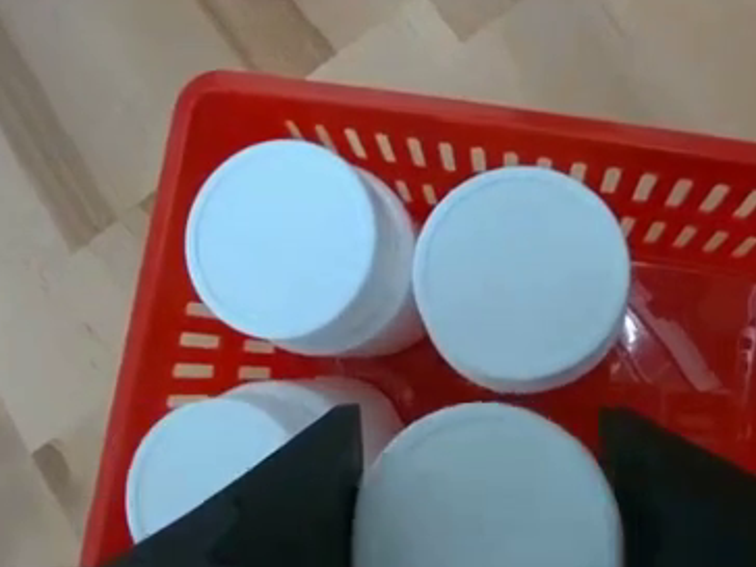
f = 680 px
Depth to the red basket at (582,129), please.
Approximately 117 millimeters

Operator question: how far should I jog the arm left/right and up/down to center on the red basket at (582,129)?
Right 18 millimeters, up 46 millimeters

